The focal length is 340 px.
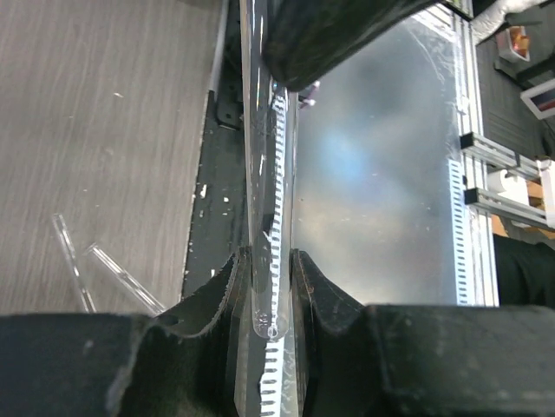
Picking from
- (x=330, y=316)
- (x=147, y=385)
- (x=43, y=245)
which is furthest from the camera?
(x=43, y=245)

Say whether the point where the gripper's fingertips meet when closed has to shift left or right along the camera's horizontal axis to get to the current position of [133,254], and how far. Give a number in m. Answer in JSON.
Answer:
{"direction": "left", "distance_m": 0.143}

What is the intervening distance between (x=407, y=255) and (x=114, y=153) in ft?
1.434

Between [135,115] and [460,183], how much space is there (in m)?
0.581

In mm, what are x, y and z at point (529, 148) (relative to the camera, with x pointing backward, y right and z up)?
(-2811, 2097, 518)

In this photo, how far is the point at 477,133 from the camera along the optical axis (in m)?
0.721

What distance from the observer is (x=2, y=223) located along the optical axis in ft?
0.966

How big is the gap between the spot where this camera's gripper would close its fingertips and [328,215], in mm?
334

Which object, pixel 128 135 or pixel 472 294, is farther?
pixel 472 294

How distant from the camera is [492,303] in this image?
626 mm

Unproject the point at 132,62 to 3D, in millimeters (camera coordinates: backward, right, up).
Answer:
(-379, -164, 166)

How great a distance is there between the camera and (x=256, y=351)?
38.5cm

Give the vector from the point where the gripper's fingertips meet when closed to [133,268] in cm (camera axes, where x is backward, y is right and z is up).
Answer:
(-19.1, -14.2, -4.0)

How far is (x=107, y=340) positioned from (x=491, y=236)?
77.4cm

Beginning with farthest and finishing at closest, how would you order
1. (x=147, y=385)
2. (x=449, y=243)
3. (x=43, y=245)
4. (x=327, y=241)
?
(x=449, y=243) → (x=327, y=241) → (x=43, y=245) → (x=147, y=385)

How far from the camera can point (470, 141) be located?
66.7cm

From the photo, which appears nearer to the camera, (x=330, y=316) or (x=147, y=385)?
(x=147, y=385)

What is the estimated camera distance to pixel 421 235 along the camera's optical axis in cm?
56.3

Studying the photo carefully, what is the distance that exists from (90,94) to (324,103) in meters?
0.314

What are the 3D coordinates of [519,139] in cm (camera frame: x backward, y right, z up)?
(-275.0, 196.6, 57.8)

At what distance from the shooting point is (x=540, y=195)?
0.820 m

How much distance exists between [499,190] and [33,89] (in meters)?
0.807

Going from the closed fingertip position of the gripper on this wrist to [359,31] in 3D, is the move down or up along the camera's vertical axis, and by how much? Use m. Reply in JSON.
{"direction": "up", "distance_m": 0.055}

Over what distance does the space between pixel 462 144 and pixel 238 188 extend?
1.652 ft

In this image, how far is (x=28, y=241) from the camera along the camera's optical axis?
0.302 metres

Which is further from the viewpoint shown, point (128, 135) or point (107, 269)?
point (128, 135)

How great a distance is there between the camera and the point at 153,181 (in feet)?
1.203
